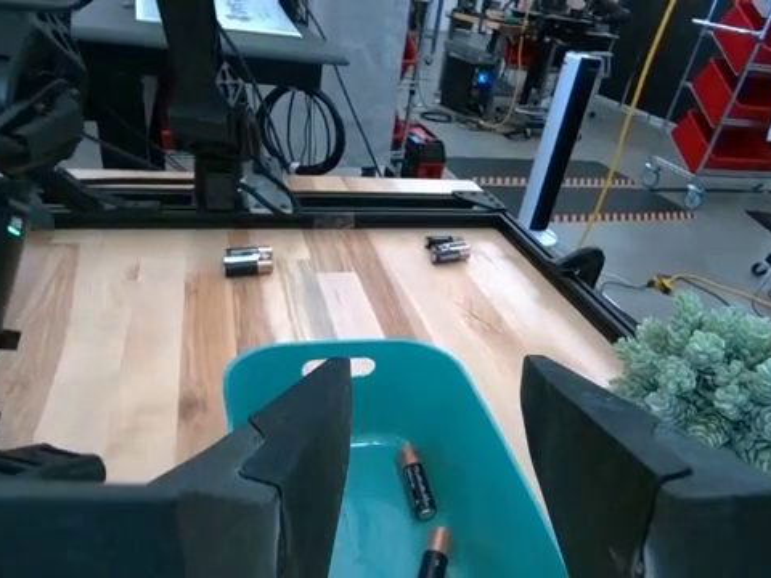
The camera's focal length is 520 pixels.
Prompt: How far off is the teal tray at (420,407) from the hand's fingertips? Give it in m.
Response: 0.248 m, roughly.

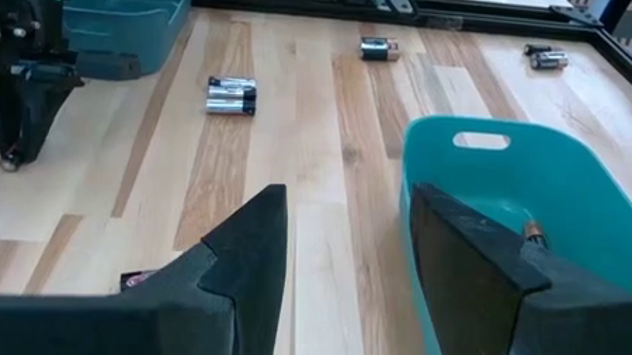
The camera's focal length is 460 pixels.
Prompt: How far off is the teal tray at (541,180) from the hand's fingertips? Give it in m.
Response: 0.325 m, roughly.

